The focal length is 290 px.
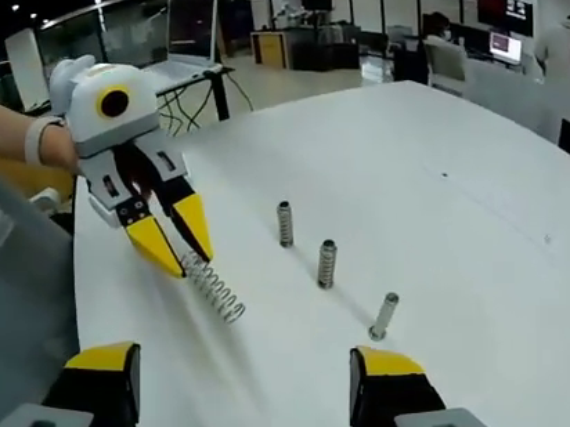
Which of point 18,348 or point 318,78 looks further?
point 318,78

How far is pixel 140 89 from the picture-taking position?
7.53 inches

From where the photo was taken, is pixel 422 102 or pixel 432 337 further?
pixel 422 102

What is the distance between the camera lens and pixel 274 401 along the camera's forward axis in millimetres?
202

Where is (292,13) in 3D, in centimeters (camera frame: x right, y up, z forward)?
(27.7, 356.0, 435.4)

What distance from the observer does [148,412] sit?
186 mm

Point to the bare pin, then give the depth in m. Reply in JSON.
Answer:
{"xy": [382, 315], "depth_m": 0.222}

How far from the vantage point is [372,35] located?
4439 millimetres

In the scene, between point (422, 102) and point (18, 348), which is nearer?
point (18, 348)

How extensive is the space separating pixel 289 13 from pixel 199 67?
5011mm

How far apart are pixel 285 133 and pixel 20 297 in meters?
0.559

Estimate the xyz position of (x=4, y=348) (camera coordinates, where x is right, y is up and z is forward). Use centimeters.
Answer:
(-26.3, -13.2, 16.0)

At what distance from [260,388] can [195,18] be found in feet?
2.330

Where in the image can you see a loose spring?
(216, 286)

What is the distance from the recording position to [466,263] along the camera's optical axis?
0.306m

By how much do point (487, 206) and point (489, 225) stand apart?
0.051 meters

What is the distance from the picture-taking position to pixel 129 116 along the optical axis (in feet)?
0.654

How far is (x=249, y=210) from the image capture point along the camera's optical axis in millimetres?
402

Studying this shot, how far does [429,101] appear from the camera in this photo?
81.0 cm
